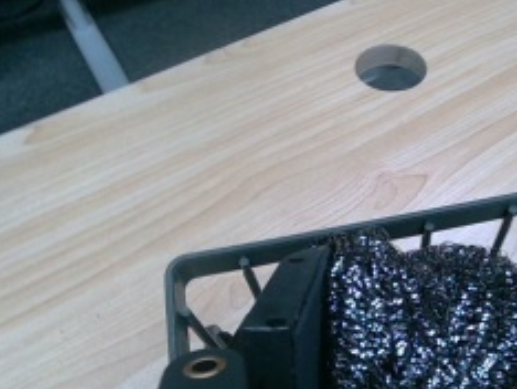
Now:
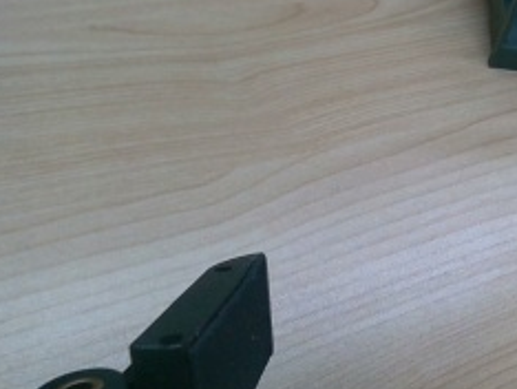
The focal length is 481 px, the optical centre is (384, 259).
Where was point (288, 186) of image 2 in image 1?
out of view
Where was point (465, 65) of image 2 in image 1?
out of view
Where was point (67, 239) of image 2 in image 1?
out of view
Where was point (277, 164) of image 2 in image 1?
out of view
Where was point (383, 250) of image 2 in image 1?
out of view
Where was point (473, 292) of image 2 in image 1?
out of view
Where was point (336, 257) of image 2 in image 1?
out of view
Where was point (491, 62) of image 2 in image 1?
out of view
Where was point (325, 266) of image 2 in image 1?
out of view
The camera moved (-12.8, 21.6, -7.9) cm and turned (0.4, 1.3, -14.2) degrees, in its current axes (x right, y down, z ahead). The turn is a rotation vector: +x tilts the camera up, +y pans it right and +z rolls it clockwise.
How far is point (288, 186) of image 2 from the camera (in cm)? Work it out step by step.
Match in image 1: out of view, so can't triangulate
Depth by eye ≈ 18.9 cm
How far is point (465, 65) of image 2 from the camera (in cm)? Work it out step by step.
Match in image 1: out of view, so can't triangulate
Depth by eye ≈ 24.7 cm
